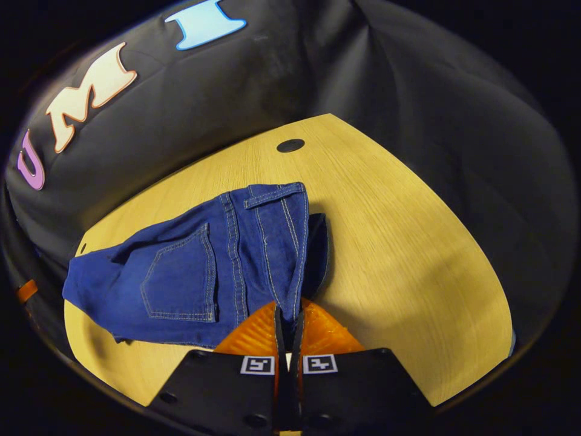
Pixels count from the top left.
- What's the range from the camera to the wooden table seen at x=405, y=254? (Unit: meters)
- Maybe 0.136 m.
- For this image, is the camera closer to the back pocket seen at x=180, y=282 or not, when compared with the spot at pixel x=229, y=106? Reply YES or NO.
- YES
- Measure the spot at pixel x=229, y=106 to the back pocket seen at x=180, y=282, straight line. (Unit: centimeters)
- Roughly 36.1 cm.
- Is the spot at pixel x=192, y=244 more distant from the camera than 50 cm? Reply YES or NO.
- NO
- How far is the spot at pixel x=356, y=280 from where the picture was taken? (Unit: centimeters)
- Close to 13.7 cm.
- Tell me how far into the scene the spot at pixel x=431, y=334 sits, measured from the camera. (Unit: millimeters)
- 86 mm, roughly.
